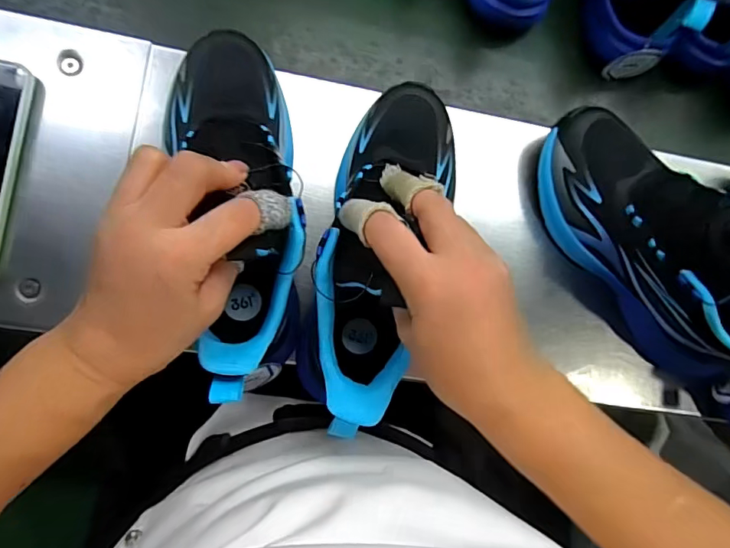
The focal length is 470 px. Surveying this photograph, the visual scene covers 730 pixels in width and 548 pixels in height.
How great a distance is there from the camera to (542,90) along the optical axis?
0.456 m

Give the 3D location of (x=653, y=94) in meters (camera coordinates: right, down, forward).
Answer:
(0.287, -0.178, 0.464)

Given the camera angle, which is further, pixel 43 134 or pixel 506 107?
pixel 506 107

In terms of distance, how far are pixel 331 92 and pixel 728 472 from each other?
33.37 inches

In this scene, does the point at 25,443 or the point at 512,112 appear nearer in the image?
the point at 25,443

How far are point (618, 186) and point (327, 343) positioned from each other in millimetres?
254

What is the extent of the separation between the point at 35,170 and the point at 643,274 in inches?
18.48

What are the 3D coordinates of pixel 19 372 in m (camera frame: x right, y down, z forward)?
(-0.163, 0.046, 0.226)

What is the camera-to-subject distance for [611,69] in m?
0.434

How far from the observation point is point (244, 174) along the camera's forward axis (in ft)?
0.879

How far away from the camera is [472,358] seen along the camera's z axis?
0.757ft

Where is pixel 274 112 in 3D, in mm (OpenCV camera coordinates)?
(-64, -114, 334)

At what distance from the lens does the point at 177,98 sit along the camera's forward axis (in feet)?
1.092

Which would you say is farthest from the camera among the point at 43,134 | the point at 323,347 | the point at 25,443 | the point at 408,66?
the point at 408,66

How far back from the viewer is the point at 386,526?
0.234 meters

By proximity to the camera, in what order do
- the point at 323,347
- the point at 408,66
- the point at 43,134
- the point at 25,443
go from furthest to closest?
the point at 408,66
the point at 43,134
the point at 323,347
the point at 25,443

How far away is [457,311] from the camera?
0.740ft

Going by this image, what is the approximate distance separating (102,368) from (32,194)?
21.0 cm

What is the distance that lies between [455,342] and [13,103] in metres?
0.359

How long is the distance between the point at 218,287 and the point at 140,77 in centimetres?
22.5

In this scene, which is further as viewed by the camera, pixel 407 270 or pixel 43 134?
pixel 43 134

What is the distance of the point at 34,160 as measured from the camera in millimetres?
361

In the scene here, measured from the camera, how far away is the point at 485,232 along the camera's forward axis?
0.407 meters
